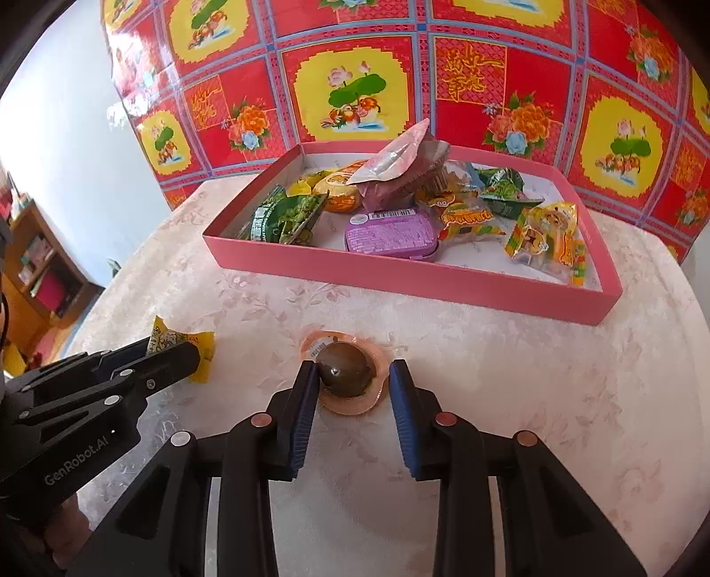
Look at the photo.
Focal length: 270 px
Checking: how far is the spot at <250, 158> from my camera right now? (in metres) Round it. Roughly 0.30m.
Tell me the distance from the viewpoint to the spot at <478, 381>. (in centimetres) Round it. Roughly 12cm.
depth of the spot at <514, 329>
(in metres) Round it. Roughly 0.13m.
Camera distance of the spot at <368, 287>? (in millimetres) Roughly 162mm.
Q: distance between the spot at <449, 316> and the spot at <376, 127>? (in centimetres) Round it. Roughly 21cm.
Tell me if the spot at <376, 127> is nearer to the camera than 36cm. Yes.
